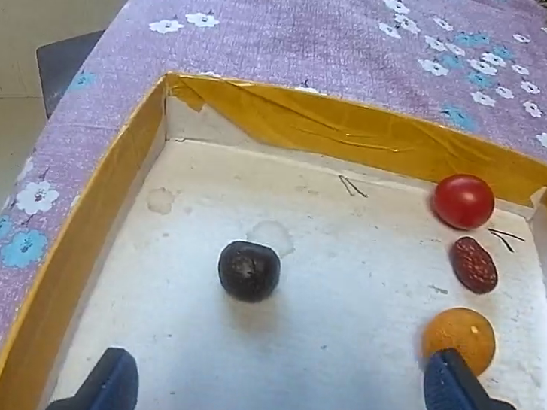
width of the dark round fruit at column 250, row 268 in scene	2.5 cm
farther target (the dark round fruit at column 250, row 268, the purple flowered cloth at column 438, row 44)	the purple flowered cloth
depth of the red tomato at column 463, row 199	22.2 cm
